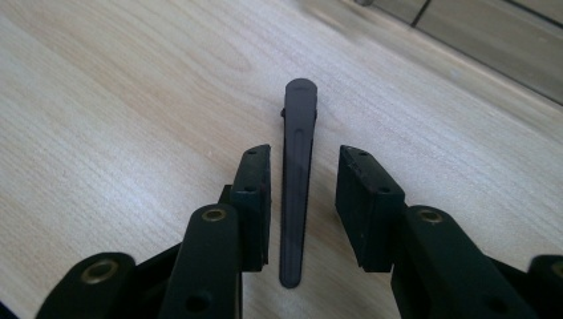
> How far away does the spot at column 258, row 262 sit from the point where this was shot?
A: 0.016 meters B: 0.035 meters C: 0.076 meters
C
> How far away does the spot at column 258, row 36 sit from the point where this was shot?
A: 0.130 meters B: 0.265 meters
A
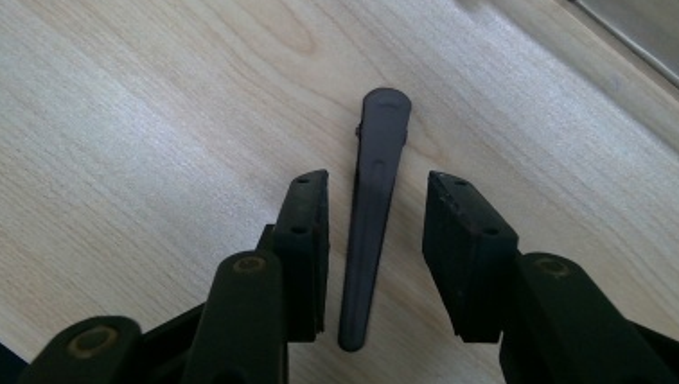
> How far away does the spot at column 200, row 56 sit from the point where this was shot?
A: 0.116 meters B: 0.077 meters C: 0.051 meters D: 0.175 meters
A
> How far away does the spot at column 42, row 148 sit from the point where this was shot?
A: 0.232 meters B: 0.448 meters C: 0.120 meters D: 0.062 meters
C
